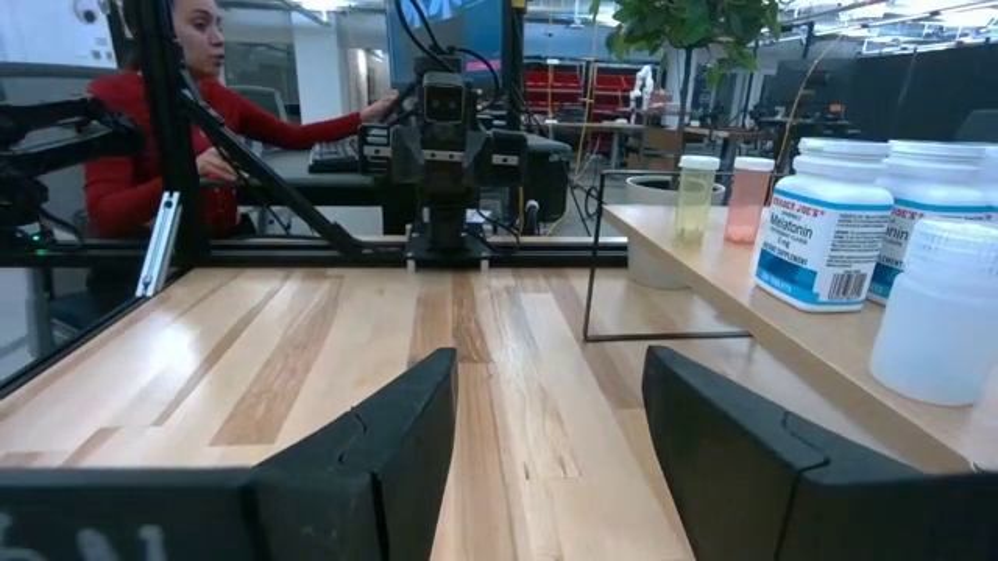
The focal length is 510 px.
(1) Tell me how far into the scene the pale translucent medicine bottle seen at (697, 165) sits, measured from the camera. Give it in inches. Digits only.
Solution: 14.0
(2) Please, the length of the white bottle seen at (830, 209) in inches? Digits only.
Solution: 3.3
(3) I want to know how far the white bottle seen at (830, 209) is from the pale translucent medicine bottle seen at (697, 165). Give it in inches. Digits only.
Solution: 5.2
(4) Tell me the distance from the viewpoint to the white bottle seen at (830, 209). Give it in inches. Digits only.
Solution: 9.2
